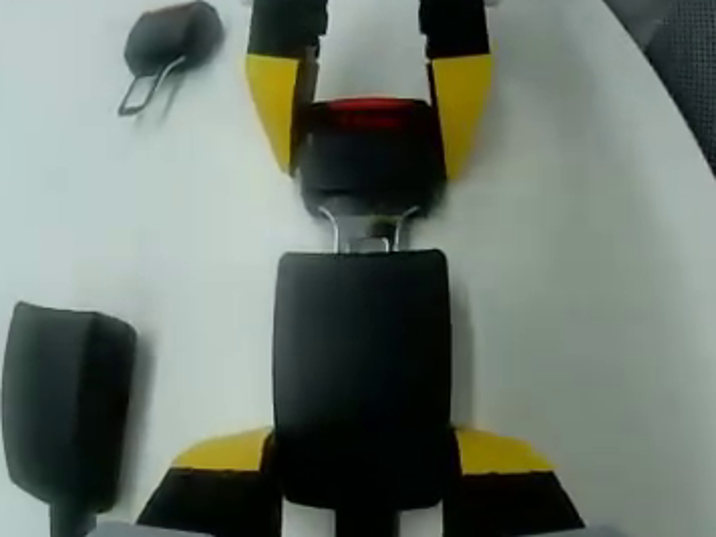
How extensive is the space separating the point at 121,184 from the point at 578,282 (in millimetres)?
202

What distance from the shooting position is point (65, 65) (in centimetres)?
23.1

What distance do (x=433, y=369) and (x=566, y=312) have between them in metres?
0.063

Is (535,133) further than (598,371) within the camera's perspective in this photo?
Yes

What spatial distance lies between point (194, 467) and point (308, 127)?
0.399 feet

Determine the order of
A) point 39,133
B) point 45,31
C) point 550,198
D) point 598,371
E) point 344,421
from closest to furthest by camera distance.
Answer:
point 344,421 → point 598,371 → point 550,198 → point 39,133 → point 45,31

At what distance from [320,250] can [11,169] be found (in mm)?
207

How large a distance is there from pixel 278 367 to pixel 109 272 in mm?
97

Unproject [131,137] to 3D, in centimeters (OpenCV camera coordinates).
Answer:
(-11.7, -6.5, 18.9)

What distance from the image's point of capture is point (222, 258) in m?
0.158

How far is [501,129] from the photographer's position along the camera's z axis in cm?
17.4

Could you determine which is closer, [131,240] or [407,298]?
[407,298]

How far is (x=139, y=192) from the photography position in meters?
0.174

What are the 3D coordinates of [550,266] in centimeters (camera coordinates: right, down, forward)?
(7.1, 0.0, 14.7)

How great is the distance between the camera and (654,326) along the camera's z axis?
0.439 ft

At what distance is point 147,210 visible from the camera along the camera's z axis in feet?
0.557

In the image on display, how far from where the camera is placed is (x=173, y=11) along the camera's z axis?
197 mm

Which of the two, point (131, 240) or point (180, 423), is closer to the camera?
point (180, 423)

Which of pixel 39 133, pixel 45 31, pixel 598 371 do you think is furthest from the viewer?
pixel 45 31

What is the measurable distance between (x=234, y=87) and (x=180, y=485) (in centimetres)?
18.5

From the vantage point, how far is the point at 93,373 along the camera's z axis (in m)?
0.125

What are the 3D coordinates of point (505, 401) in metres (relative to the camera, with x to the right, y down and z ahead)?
(0.048, 0.045, 0.130)

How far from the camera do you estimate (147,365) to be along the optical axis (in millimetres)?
142
